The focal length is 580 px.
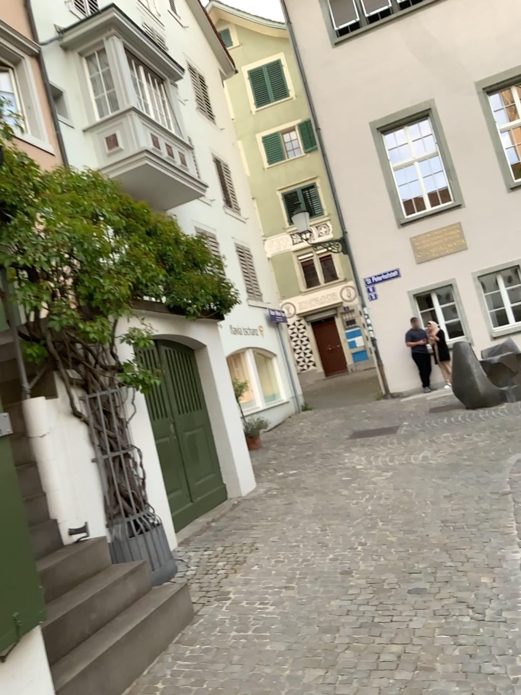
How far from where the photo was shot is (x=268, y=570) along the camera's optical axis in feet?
13.8

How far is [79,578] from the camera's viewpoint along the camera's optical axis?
3354 mm

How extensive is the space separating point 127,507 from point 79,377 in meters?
1.06

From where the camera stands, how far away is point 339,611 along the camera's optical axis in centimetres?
339

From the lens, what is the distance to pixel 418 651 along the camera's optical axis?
111 inches

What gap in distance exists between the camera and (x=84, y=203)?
4438 millimetres

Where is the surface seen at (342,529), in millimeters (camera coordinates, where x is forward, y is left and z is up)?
(4871, -672, -1536)

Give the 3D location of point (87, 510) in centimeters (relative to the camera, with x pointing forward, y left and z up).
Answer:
(420, 126, -119)

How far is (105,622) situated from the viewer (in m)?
3.17

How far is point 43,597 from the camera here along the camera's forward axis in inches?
118

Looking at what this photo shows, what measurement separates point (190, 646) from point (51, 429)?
1703 mm

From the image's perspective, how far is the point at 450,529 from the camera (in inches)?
175

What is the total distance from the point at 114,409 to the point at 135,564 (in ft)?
4.23

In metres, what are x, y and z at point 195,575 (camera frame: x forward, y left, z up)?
(4.31, 0.49, -1.70)

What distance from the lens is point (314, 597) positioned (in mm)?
3635
